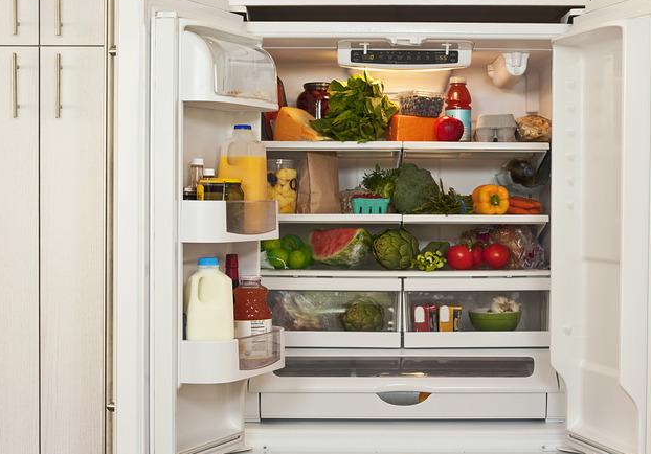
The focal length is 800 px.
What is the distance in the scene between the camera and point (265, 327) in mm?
1933

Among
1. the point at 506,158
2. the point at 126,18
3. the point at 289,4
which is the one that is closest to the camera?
the point at 126,18

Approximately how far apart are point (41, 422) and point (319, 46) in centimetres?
121

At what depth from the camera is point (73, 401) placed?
206cm

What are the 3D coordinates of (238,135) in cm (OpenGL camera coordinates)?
(-21, 22, -194)

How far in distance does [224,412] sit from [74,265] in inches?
21.1

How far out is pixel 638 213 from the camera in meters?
1.73

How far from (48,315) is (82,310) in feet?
0.28

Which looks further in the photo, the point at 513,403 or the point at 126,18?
the point at 513,403

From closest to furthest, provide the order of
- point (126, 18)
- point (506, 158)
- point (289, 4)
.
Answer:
point (126, 18)
point (289, 4)
point (506, 158)

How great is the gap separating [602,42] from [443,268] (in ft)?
2.61

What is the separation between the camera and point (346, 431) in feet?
6.92

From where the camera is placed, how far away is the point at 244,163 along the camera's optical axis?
75.2 inches

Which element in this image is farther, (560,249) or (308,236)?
(308,236)

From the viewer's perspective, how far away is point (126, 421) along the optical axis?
1736mm

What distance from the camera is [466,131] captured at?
7.64 ft

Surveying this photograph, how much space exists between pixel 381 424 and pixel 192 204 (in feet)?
2.75

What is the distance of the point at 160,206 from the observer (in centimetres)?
174

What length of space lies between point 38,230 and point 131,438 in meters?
0.63

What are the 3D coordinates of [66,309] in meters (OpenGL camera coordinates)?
(-0.66, -0.21, -2.06)

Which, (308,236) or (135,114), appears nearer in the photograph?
(135,114)

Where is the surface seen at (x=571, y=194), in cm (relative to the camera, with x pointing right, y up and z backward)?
(64, 8, -204)

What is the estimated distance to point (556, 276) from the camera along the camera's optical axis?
6.71 feet
